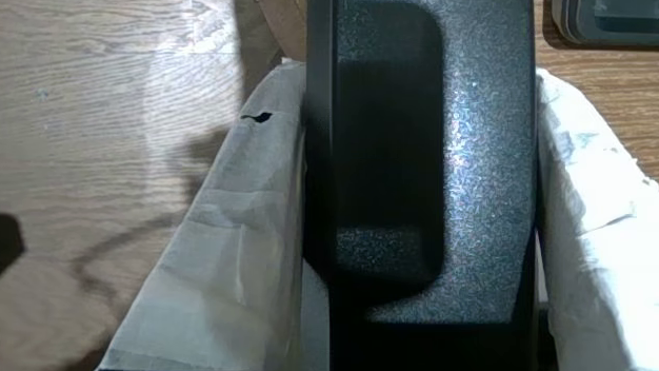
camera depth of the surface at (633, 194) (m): 0.081
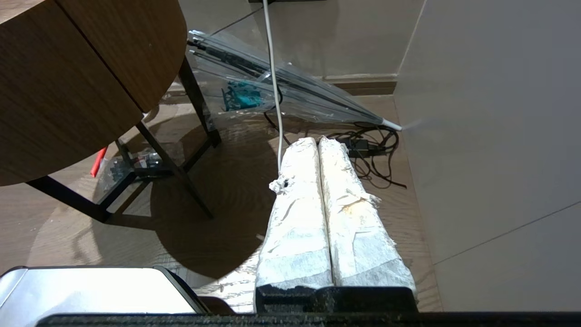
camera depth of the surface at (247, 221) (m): 0.739
